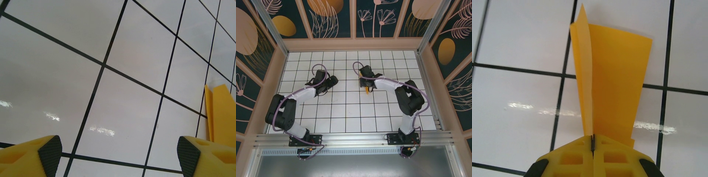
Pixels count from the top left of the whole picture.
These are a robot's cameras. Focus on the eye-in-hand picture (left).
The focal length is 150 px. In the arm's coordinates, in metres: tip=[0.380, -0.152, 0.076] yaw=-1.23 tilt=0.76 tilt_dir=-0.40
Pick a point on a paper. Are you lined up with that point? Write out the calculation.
Paper: pixel (223, 114)
Going straight down, the gripper lands at: (84, 126)
Gap right in the image ≈ 0.245 m
Gap up in the image ≈ 0.001 m
Image right, in the arm's axes = (cos(yaw), sin(yaw)) = (cos(-1.23), sin(-1.23)) = (0.334, -0.942)
Image up, in the arm's axes = (-sin(yaw), cos(yaw)) = (0.942, 0.334)
Move = gap right × image right + gap up × image up = 0.245 × (0.334, -0.942) + 0.001 × (0.942, 0.334) = (0.083, -0.230) m
Goal = tip + move = (0.380, -0.152) + (0.083, -0.230) = (0.463, -0.382) m
Length of the move = √(0.083² + (-0.230)²) = 0.245 m
Lined up (within 0.02 m)? 0.245 ≥ 0.02, so no
